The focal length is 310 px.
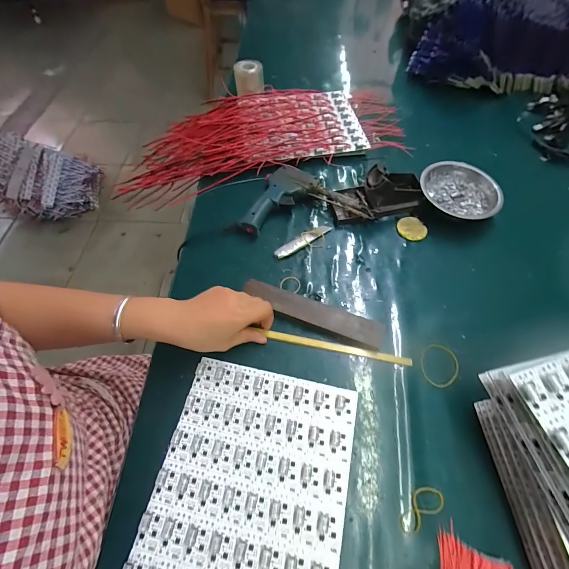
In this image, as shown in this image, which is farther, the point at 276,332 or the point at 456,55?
the point at 456,55

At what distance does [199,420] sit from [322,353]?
0.567ft

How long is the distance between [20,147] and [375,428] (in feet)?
6.258

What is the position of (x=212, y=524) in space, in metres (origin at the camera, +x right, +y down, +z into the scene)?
(-0.075, 0.249, 0.322)

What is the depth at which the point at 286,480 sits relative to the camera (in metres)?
0.341

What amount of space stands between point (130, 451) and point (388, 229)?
0.484 meters

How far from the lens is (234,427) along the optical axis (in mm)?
368

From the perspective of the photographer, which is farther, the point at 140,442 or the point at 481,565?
the point at 140,442

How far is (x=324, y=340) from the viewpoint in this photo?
420 millimetres

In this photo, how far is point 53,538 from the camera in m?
0.196

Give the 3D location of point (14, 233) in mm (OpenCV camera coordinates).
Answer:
(-1380, -260, 1586)

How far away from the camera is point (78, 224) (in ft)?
5.249

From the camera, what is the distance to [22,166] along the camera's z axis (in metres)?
1.416

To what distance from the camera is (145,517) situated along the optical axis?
0.318 m

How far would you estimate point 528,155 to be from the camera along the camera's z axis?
1.982ft

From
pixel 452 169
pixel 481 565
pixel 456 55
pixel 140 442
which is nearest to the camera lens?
pixel 481 565

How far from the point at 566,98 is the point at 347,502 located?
35.68 inches

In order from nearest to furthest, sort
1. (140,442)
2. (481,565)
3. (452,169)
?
(481,565), (140,442), (452,169)

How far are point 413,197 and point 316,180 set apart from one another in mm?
165

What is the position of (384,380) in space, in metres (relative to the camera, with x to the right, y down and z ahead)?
(0.128, 0.123, 0.395)

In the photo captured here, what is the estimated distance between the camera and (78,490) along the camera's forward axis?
230mm

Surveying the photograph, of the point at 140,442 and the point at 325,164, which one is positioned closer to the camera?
the point at 140,442

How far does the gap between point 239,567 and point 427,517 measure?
198 mm
